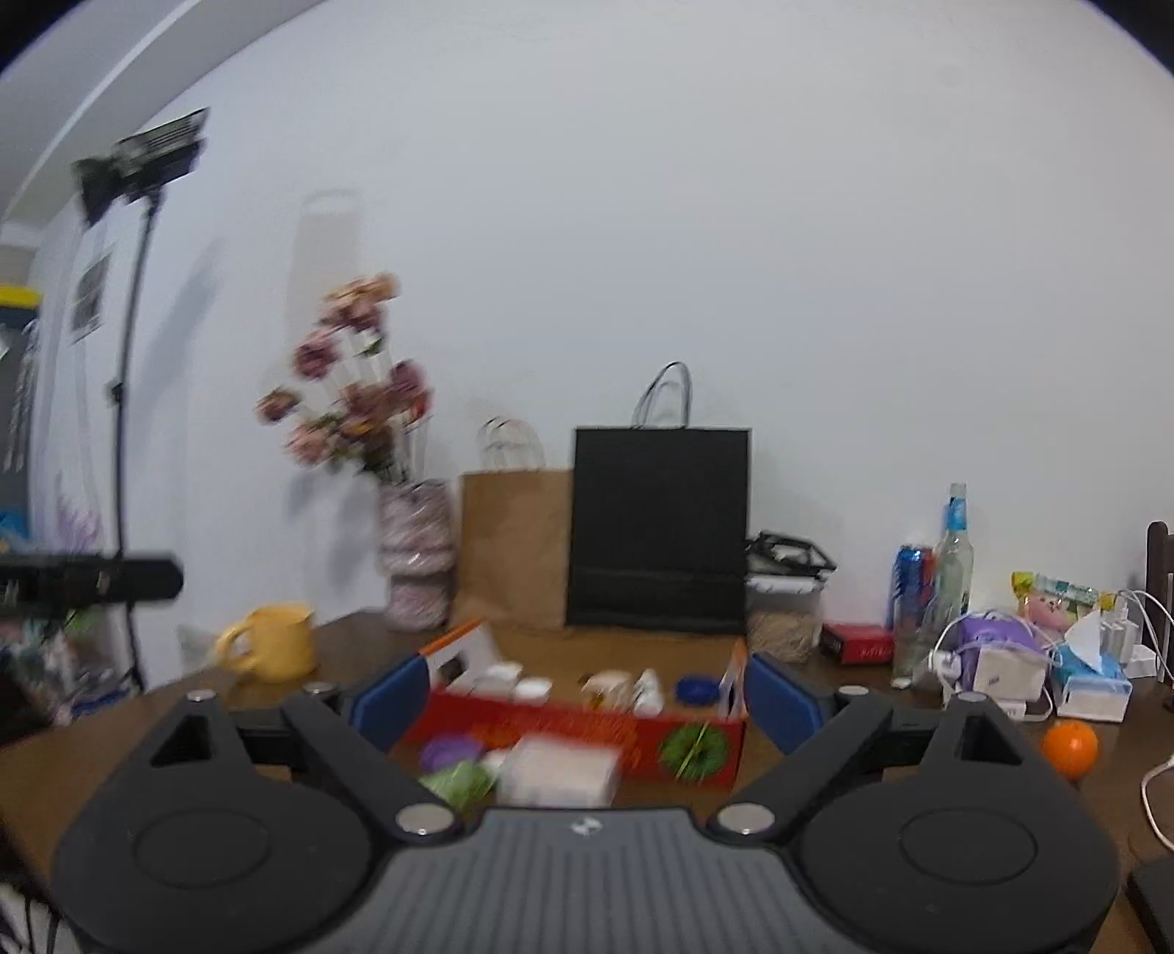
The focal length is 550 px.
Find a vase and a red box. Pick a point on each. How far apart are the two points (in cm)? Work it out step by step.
Vase: pixel (417, 555), depth ~ 84.5 cm
Red box: pixel (858, 643), depth ~ 69.1 cm
Difference across the image ~ 66.2 cm
Depth difference = 84.5 - 69.1 = 15.4 cm
Total distance = sqrt(difference across the image**2 + depth difference**2) = sqrt(66.2**2 + 15.4**2) = 68.0 cm
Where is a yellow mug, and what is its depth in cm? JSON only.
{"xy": [279, 630], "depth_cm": 59.9}
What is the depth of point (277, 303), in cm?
102.3
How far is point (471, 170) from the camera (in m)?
0.876
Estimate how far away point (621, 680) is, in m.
0.568
